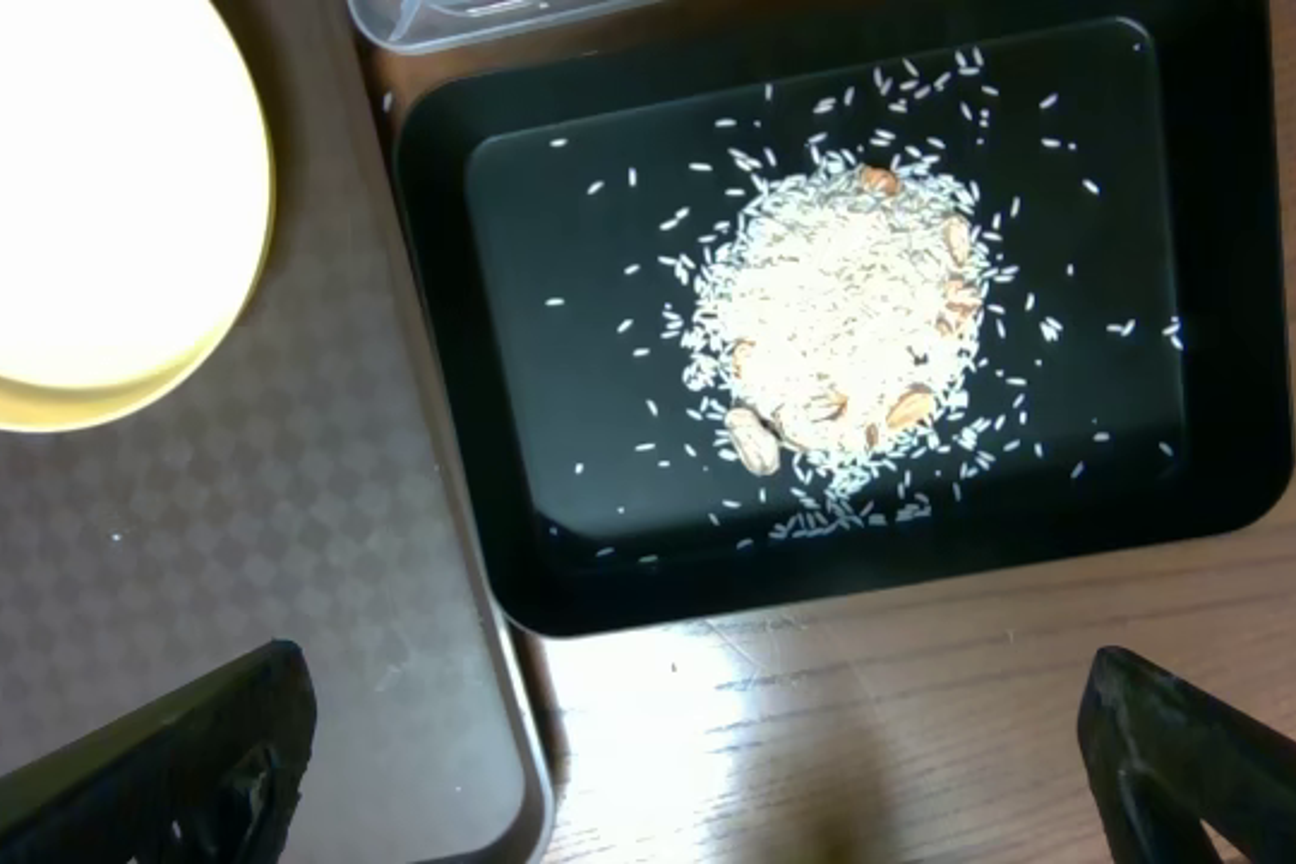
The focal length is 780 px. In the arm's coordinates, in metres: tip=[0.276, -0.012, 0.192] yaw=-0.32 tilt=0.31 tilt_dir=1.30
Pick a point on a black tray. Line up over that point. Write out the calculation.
Black tray: at (1165, 241)
Going straight down, the gripper lands at: (696, 456)
Error right in the image ≈ 0.168 m
Error up in the image ≈ 0.081 m
Image right, in the arm's axes = (cos(yaw), sin(yaw)) = (cos(-0.32), sin(-0.32)) = (0.949, -0.315)
Image up, in the arm's axes = (-sin(yaw), cos(yaw)) = (0.315, 0.949)
Move = error right × image right + error up × image up = 0.168 × (0.949, -0.315) + 0.081 × (0.315, 0.949) = (0.185, 0.024) m
Goal = tip + move = (0.276, -0.012) + (0.185, 0.024) = (0.461, 0.012) m
Length of the move = √(0.185² + 0.024²) = 0.187 m
Lined up already (within 0.02 m)? 0.187 ≥ 0.02, so no
